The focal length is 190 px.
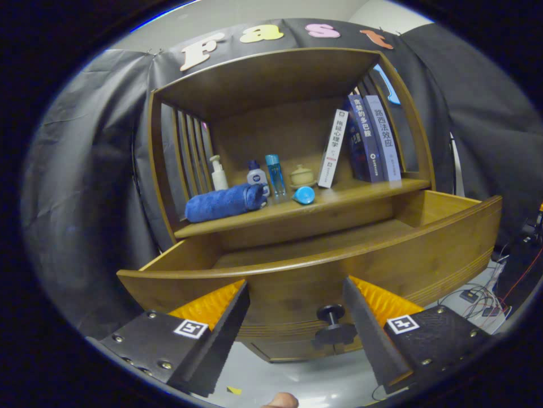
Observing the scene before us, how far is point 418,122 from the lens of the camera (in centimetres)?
24.0

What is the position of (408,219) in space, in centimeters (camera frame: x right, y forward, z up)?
(31.2, 34.2, -3.9)

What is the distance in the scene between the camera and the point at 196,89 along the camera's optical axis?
355 millimetres

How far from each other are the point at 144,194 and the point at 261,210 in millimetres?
615

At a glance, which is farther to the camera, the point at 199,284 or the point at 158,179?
the point at 158,179

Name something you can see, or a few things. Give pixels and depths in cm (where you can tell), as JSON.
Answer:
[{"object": "small white-and-blue bottle", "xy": [257, 174], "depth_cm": 57.9}, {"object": "countertop", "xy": [349, 198], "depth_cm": 29.1}, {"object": "white pump bottle", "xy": [218, 173], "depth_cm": 56.1}, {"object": "dark round knob", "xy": [331, 326]}, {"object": "pale lidded pot", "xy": [302, 176], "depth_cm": 53.5}, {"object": "rolled blue towel", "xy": [224, 203], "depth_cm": 36.5}]

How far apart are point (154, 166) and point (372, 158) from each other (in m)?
0.48

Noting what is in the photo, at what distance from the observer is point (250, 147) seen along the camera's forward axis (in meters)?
0.64

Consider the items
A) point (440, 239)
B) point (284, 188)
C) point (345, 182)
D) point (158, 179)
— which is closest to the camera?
point (440, 239)

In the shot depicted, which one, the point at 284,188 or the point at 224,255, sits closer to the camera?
the point at 224,255

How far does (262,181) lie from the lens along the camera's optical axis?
586 millimetres

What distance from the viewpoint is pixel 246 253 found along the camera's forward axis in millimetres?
438

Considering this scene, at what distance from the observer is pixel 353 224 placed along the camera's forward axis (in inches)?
16.89

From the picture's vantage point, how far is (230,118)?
0.62m

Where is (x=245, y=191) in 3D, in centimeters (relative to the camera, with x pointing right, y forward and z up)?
(-5.3, 37.6, 3.0)

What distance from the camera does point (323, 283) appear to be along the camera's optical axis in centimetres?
13.8

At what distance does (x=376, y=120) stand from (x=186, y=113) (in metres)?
0.53

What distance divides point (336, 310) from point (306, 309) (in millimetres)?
28
